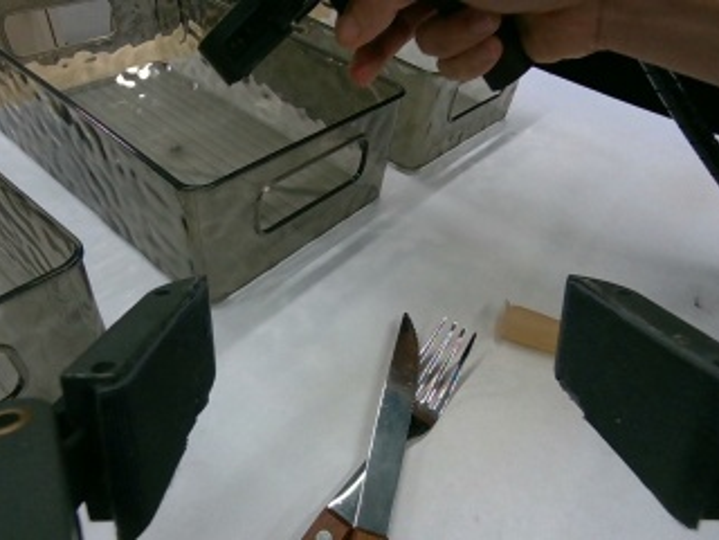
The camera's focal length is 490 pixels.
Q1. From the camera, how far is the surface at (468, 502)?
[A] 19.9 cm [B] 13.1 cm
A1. [A] 19.9 cm

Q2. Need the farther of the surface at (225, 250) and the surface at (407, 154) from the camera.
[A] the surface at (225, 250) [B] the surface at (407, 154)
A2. [B] the surface at (407, 154)

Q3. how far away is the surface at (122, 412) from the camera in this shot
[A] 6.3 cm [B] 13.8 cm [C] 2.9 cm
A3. [A] 6.3 cm

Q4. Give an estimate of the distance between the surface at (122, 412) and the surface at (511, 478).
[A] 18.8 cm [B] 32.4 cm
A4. [A] 18.8 cm

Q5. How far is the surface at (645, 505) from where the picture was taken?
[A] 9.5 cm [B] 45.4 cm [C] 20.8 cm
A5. [C] 20.8 cm

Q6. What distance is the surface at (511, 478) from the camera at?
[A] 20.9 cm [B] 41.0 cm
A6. [A] 20.9 cm

